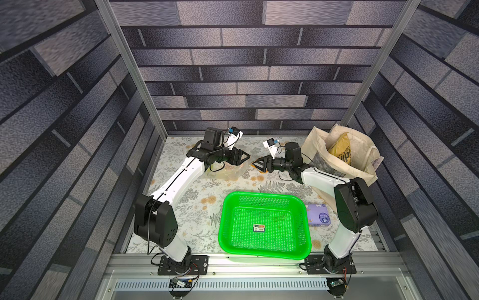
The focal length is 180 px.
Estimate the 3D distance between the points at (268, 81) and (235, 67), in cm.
19.5
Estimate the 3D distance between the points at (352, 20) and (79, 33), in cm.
104.3
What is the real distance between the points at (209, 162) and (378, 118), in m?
0.862
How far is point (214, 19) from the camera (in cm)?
76.2
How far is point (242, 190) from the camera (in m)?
0.977
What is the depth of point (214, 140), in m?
0.662
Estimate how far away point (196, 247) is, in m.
0.804
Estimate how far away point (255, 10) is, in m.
0.744
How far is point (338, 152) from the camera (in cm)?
83.4
